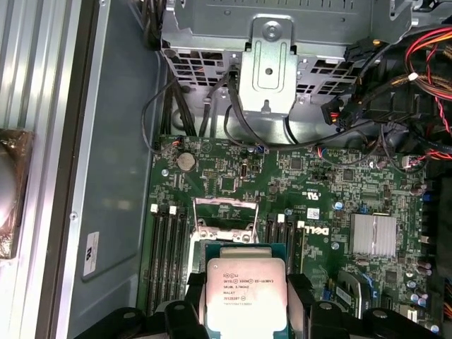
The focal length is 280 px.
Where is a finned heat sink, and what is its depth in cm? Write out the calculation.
Pixel: (372, 234)
Endpoints: (351, 234), (396, 237)
Size in pixels = sqrt((396 - 351)**2 + (237 - 234)**2) = 45 px
Actual size ~ 4.7 cm
Distance = focal length * actual size / size in pixels = 280 * 4.7 / 45 = 29.2 cm
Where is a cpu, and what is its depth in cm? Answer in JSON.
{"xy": [246, 294], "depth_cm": 14.7}
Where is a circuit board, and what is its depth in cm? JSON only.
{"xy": [233, 176], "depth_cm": 31.5}
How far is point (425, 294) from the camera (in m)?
0.293
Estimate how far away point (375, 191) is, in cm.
30.6
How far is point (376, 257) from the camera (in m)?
0.300
